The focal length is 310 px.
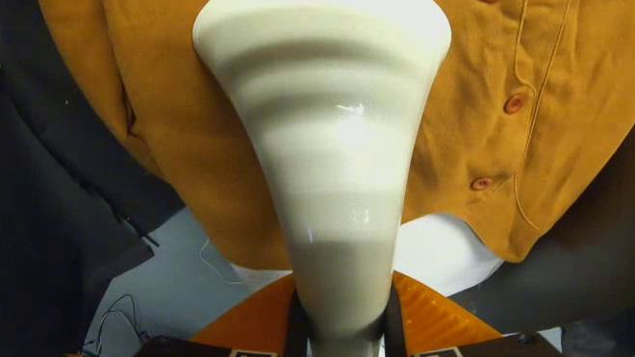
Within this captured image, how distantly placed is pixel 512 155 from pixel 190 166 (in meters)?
0.200

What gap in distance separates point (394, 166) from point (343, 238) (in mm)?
35

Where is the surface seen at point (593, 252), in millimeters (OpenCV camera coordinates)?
(243, 89, 196)

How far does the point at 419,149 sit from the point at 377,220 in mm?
84

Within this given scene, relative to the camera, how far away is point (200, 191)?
19.0 centimetres

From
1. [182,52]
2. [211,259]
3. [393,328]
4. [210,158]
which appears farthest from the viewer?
[211,259]

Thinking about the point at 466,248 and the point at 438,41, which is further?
the point at 466,248

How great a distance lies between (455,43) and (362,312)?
14.0 centimetres

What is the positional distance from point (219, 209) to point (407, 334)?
0.154 m

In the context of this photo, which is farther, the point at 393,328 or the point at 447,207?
the point at 447,207

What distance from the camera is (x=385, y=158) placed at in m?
0.110

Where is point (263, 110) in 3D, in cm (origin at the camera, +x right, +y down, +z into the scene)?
(-2.0, -2.7, 10.9)

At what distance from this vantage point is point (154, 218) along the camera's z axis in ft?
4.108

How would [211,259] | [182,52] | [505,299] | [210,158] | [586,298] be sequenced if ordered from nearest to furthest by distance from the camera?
[182,52] → [210,158] → [586,298] → [505,299] → [211,259]

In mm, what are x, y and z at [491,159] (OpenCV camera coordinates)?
(111, -12, 180)

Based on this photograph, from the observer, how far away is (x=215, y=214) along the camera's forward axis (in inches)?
8.38

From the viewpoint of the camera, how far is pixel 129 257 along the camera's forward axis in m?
1.155

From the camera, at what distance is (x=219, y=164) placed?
171 mm

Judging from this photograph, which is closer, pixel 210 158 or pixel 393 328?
pixel 393 328

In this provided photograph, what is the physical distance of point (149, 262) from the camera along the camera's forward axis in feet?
4.001

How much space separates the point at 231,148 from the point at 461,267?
0.302m

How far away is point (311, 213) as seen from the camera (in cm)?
10.8

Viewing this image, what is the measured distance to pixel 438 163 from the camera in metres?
0.184
